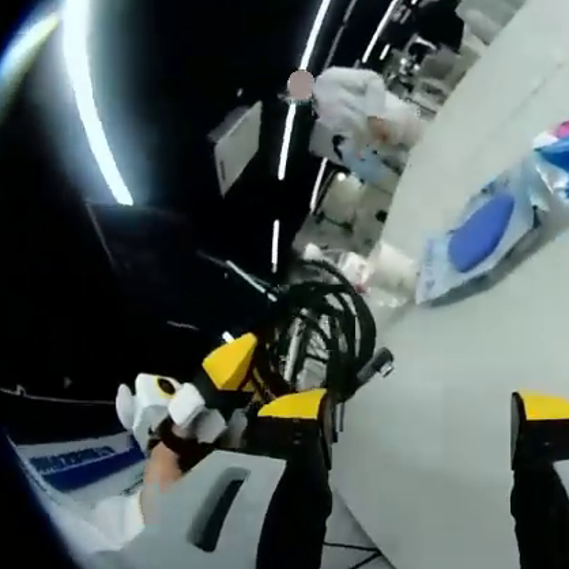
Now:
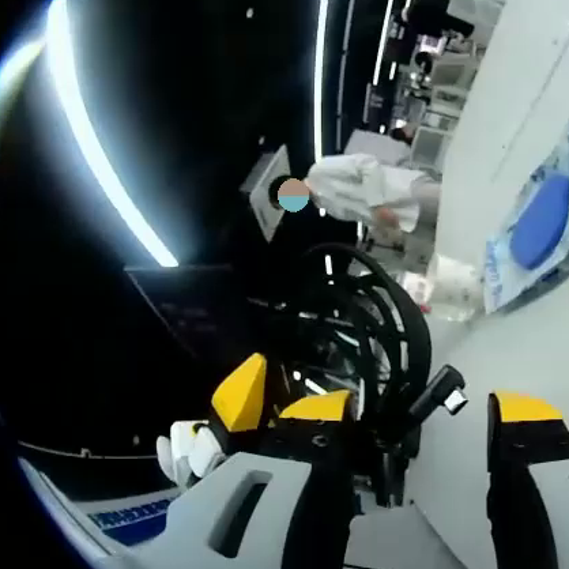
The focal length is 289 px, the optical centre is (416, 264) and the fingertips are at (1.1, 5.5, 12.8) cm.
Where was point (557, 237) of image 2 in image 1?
[490, 248]
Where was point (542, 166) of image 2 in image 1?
[493, 182]
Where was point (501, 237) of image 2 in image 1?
[442, 238]
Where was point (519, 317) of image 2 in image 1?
[445, 312]
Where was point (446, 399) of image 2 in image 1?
[371, 377]
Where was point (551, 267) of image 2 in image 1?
[480, 273]
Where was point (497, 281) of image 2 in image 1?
[431, 276]
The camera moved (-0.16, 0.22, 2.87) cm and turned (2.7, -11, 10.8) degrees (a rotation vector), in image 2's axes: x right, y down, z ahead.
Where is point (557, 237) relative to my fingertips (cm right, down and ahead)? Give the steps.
In image 1: (490, 248)
Lens distortion: too large to triangulate
Depth by eye ≈ 22.8 cm
Right of the camera ≈ 12.2 cm
Down from the camera ≈ -2.3 cm
Offset = (right, down, depth) - fingertips = (12.2, -2.3, 22.8) - (1.1, 5.5, 12.8) = (11.1, -7.8, 10.0) cm
Is that point where the fingertips would close? no
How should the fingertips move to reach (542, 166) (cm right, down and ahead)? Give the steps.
In image 1: (493, 182)
Lens distortion: too large to triangulate
Depth by eye ≈ 27.5 cm
Right of the camera ≈ 13.5 cm
Down from the camera ≈ -10.4 cm
Offset = (right, down, depth) - fingertips = (13.5, -10.4, 27.5) - (1.1, 5.5, 12.8) = (12.4, -15.9, 14.7) cm
Is that point where the fingertips would close? no
